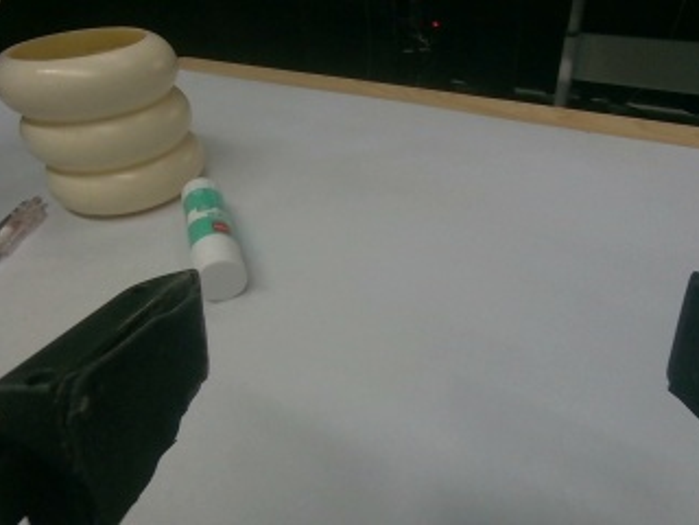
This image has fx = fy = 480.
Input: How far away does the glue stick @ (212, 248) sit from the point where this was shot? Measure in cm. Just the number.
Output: 24.2
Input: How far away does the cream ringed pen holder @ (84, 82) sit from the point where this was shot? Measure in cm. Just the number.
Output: 25.9
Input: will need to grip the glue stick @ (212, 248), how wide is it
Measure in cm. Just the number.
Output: 2.2
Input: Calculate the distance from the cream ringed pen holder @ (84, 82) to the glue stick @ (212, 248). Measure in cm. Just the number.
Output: 12.2
